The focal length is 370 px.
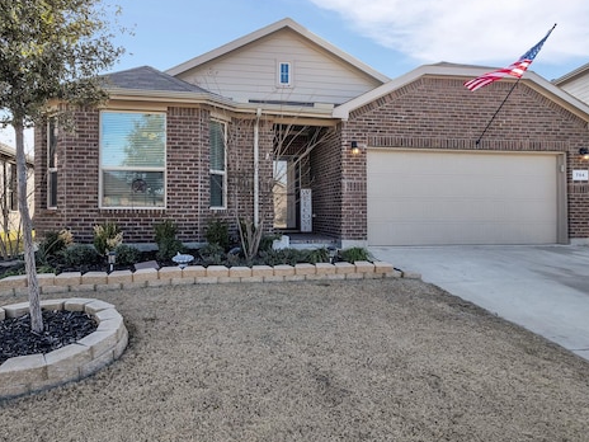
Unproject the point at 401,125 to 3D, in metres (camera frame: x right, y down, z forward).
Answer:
(2.30, -2.11, 8.22)

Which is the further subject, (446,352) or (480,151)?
(480,151)

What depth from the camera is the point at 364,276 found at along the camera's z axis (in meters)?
5.77

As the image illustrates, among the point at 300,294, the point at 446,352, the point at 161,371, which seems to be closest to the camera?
the point at 161,371

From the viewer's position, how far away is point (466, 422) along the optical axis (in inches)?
90.0

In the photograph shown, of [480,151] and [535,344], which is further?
[480,151]

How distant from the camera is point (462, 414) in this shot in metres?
2.36

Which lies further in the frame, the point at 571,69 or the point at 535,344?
the point at 571,69

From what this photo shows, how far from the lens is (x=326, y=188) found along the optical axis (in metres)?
9.11

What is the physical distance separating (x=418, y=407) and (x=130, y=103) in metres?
6.43

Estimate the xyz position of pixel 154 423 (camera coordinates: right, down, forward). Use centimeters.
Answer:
(-80, 114, 208)

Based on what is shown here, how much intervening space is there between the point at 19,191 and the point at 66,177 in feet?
12.7

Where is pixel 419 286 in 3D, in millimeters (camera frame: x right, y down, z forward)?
(1712, 895, 5402)

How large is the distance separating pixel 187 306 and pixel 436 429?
2794 mm

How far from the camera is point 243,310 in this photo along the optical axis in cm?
410

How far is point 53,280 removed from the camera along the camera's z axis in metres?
4.55

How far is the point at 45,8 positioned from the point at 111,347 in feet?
8.66

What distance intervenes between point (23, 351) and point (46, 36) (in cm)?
243

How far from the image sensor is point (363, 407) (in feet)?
7.79

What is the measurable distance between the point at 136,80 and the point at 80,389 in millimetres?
6062

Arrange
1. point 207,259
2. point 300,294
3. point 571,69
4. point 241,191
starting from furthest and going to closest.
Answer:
point 571,69 > point 241,191 > point 207,259 > point 300,294

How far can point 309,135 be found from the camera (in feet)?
32.7

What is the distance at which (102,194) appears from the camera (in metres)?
6.50
